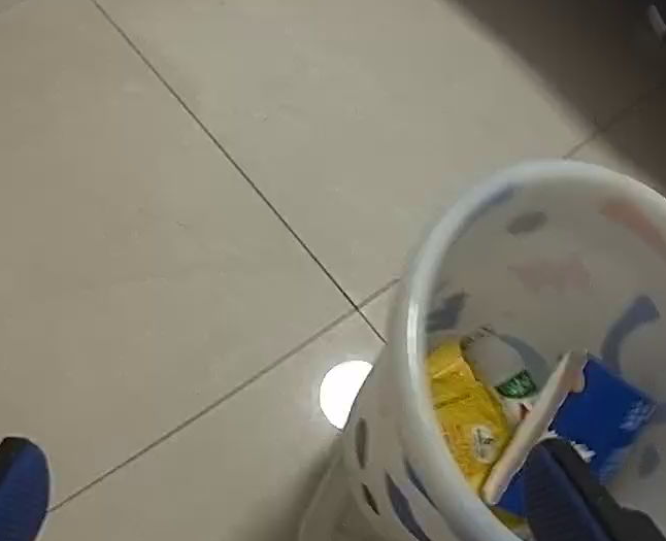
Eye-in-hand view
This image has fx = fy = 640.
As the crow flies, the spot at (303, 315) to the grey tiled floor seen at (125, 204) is 20 centimetres.
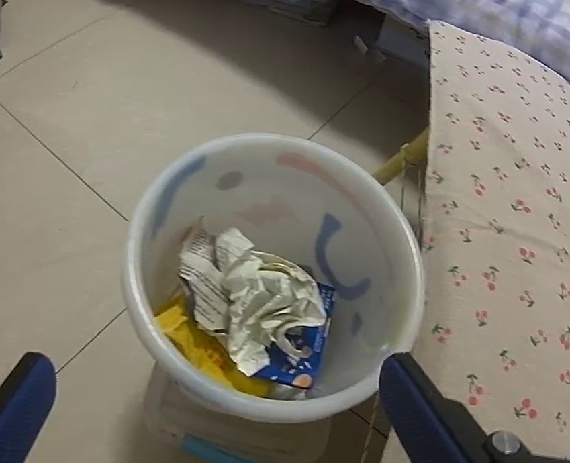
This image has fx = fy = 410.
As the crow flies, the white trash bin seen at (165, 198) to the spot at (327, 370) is 19 centimetres.
